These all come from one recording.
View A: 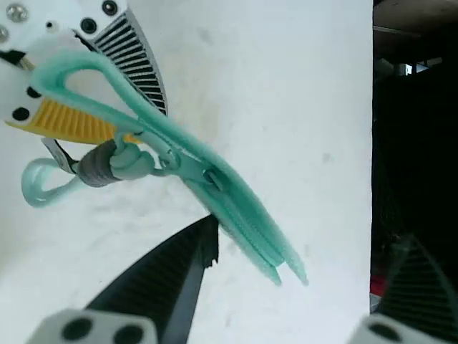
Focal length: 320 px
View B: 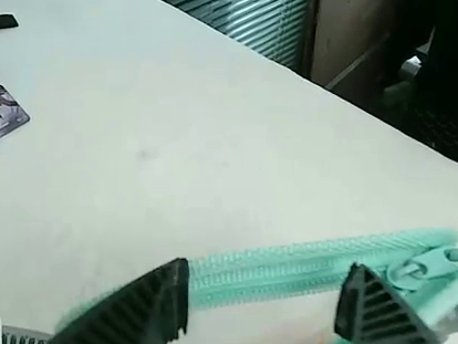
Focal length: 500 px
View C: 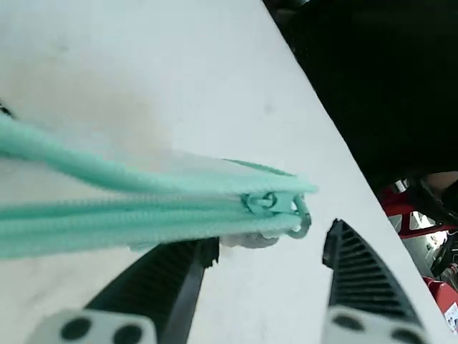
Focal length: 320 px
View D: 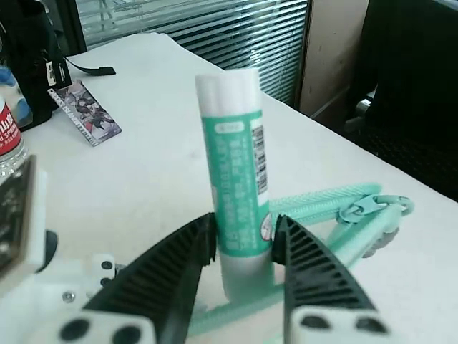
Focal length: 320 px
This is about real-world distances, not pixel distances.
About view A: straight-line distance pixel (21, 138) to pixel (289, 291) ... 13.5in.
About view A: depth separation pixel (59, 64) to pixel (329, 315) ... 13.7in.
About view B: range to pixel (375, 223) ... 15.6in.
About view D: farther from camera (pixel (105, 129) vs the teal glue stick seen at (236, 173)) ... Pixel (105, 129).
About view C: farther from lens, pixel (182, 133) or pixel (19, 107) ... Pixel (182, 133).
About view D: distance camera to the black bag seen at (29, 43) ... 16.1in.
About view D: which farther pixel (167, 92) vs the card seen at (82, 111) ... Pixel (167, 92).
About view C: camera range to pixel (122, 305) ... 3.1in.
